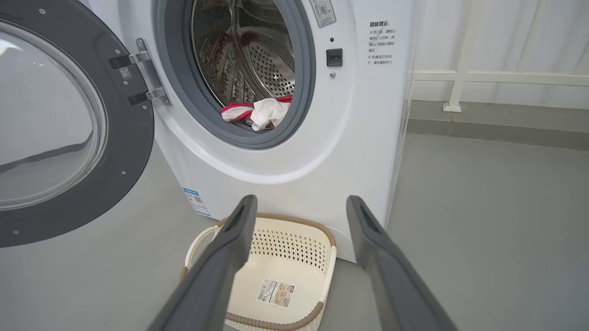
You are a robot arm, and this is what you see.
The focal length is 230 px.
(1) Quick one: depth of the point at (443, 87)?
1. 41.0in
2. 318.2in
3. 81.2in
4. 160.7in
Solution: 1.
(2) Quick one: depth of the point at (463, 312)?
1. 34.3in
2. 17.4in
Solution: 2.
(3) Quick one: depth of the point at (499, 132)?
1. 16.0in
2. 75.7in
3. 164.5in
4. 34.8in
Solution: 4.
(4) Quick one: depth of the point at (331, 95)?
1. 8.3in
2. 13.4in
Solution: 2.
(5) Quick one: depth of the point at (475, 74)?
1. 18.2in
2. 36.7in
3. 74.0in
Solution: 2.
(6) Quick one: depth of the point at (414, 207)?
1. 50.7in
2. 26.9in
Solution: 2.
